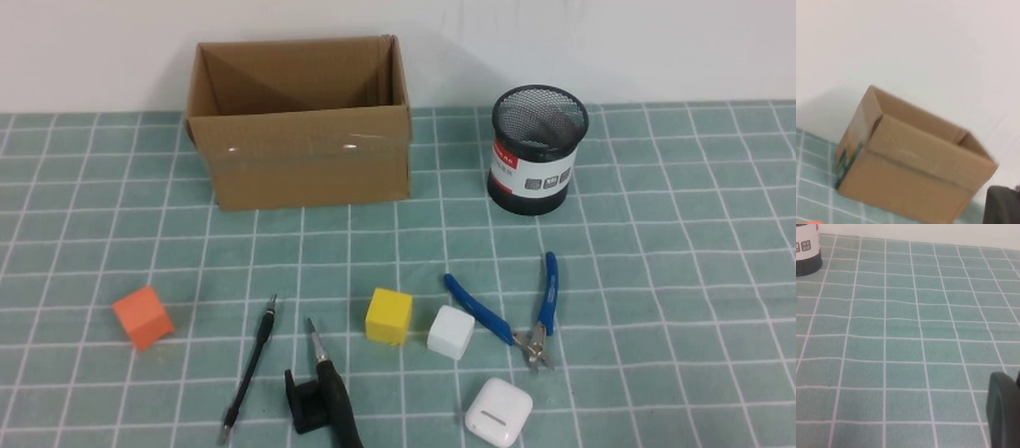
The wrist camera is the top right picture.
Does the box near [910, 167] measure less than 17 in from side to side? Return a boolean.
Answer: True
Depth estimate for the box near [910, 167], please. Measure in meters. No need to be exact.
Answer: 0.49 m
